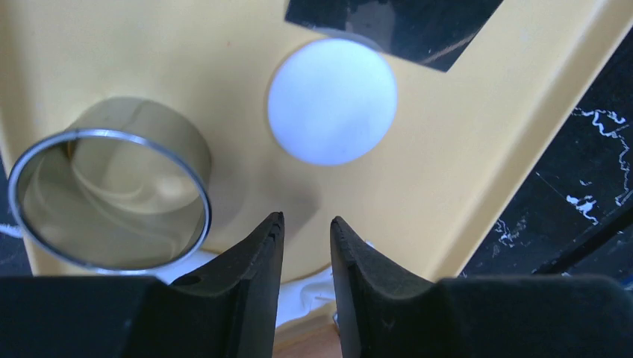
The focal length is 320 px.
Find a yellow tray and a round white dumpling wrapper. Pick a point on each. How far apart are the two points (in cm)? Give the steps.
Yellow tray: pixel (189, 54), depth ~ 11.6 cm
Round white dumpling wrapper: pixel (333, 96), depth ~ 12.8 cm
Difference in the image plane ~ 5.4 cm
Depth difference = 12.8 - 11.6 = 1.2 cm
Straight-line distance = sqrt(difference in the image plane**2 + depth difference**2) = sqrt(5.4**2 + 1.2**2) = 5.5 cm
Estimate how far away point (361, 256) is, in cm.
9.3
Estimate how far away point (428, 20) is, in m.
0.123
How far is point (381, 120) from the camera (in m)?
0.137
